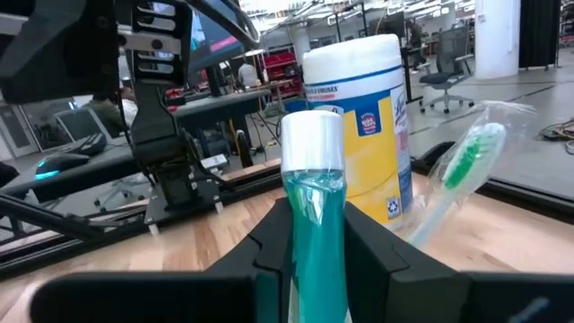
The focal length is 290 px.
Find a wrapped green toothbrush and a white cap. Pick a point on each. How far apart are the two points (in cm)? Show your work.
Wrapped green toothbrush: at (466, 167), depth ≈ 10.5 cm
White cap: at (312, 142), depth ≈ 9.4 cm
Difference across the image ≈ 5.8 cm
Depth difference = 10.5 − 9.4 = 1.1 cm
Straight-line distance = √(difference across the image² + depth difference²) = √(5.8² + 1.1²) = 5.9 cm
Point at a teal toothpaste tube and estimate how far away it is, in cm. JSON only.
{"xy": [315, 206], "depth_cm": 8.9}
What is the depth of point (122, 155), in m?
0.814
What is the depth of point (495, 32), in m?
4.996
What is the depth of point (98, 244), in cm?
44.9
